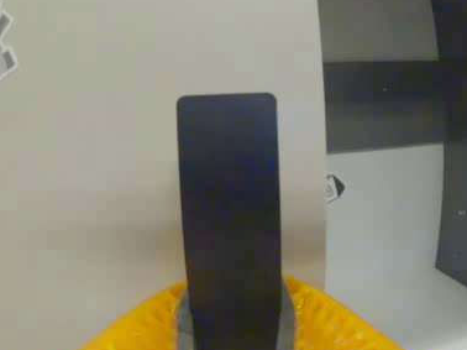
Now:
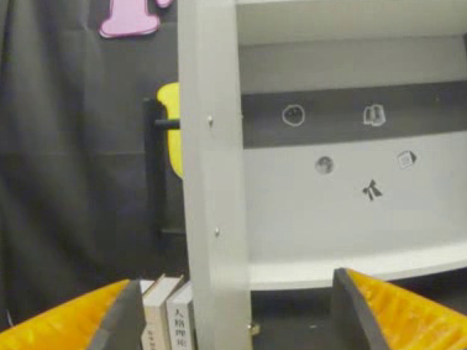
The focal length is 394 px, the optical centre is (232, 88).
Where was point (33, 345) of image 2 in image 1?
on the gripper
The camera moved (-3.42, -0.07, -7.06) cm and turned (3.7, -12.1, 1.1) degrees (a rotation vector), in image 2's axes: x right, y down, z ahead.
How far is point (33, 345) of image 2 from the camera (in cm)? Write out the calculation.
In image 1: it moves with the camera, so can't triangulate
Depth by eye ≈ 6.7 cm
